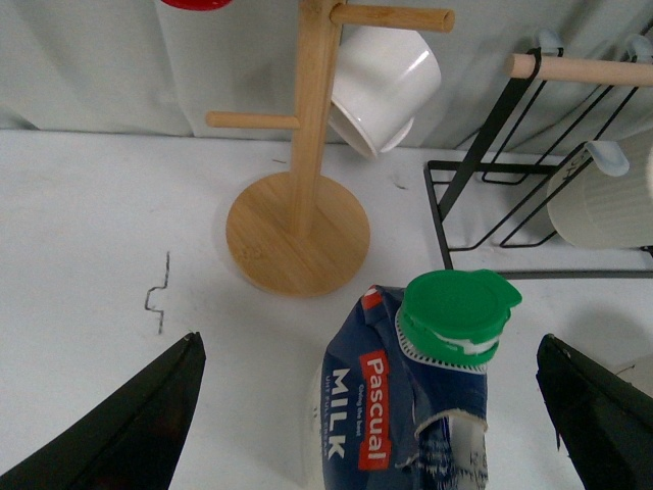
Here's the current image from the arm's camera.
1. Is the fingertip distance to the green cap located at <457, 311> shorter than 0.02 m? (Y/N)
N
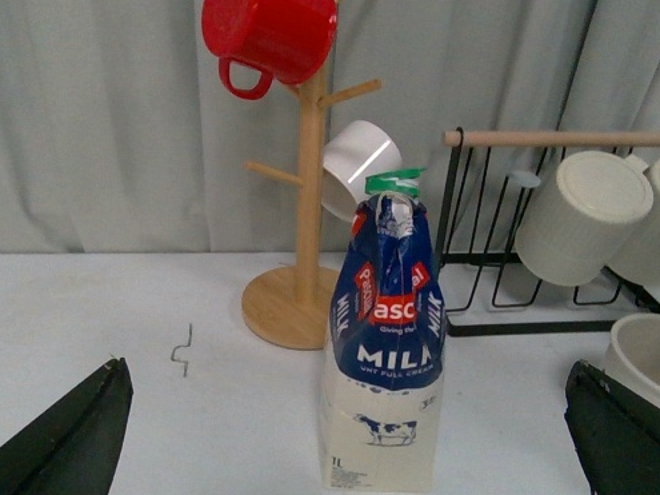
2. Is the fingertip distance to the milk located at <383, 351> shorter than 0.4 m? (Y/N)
Y
